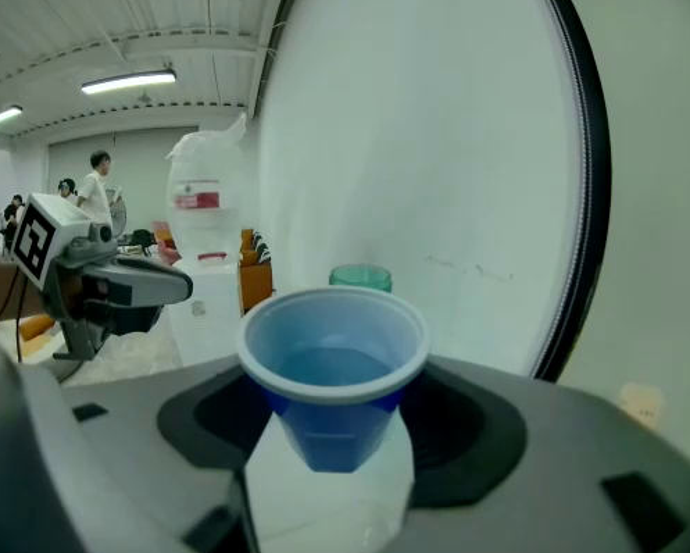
What's the range from the camera to the point at x=388, y=391, in centimeters? A rough figure will do. Number only. 7
Find any cup. Give the pixel, then the depth in centimeters. x=331, y=370, 13 cm
